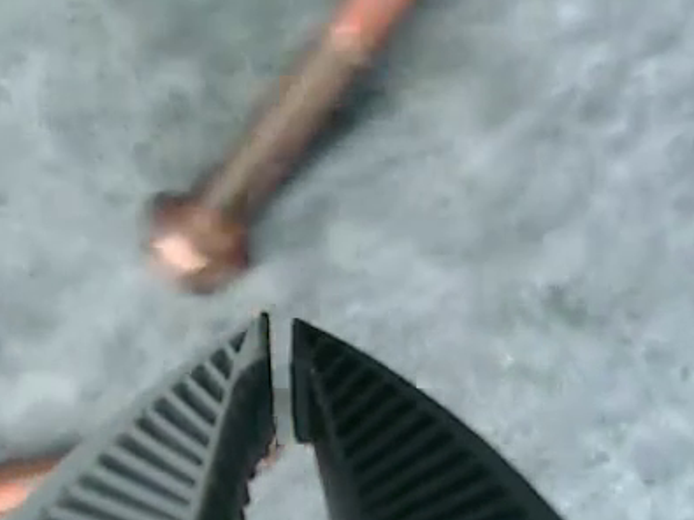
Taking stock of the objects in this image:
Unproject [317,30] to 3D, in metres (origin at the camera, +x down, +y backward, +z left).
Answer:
(-0.035, -0.121, 0.005)

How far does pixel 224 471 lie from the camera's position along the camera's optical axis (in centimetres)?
9.9

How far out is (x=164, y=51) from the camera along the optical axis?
0.12 m

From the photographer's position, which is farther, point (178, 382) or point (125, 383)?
point (125, 383)

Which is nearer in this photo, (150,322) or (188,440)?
(188,440)

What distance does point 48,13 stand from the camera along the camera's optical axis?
120 millimetres

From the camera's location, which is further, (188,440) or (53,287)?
(53,287)

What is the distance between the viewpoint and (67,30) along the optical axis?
12.1cm

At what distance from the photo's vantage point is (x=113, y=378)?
0.15m

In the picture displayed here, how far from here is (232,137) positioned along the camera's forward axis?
0.13 m

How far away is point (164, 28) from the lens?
12.1 cm

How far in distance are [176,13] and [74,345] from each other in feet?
0.21

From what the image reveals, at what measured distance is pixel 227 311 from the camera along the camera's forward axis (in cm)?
14.5

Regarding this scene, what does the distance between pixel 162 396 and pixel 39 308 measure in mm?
49

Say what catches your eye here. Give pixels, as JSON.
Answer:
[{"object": "copper bolt", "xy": [310, 90]}]

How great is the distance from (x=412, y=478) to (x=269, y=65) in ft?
0.22

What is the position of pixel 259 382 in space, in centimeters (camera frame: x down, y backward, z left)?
(1.8, -11.7, 1.3)
